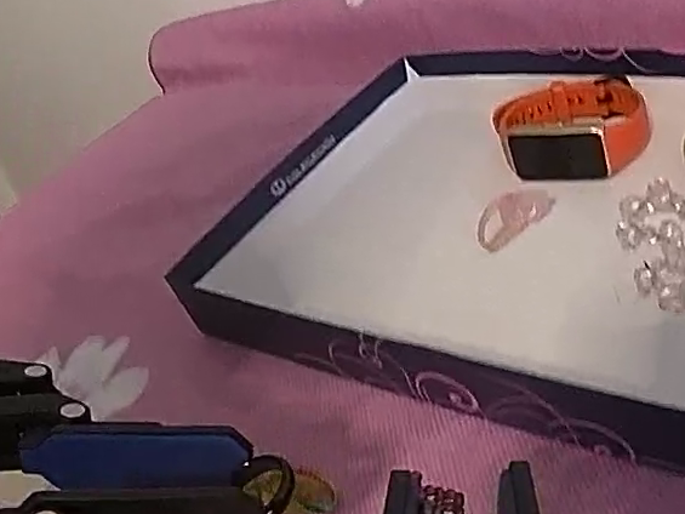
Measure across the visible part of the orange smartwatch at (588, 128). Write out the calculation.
True span ~ 6.4 cm
Endpoints: (498, 134), (650, 125)
Span in pixels = sqrt((650 - 498)**2 + (134 - 125)**2) = 152 px
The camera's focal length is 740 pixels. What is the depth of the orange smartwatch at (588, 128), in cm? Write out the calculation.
Distance = focal length * true span / span in pixels = 740 * 6.4 / 152 = 31.2 cm
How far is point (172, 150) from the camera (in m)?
0.488
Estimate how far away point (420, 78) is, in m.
0.390
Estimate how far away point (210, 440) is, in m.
0.177
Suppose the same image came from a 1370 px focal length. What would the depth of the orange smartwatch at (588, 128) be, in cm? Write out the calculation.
Distance = focal length * true span / span in pixels = 1370 * 6.4 / 152 = 57.7 cm
